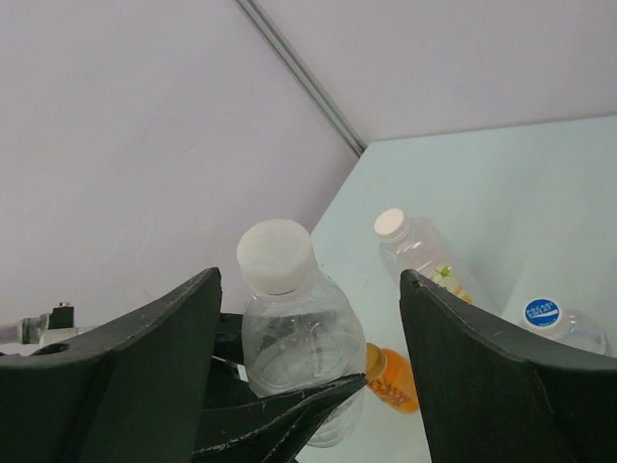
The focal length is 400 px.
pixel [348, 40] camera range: 806 mm
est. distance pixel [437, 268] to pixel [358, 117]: 637 mm
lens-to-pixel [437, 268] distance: 452 mm
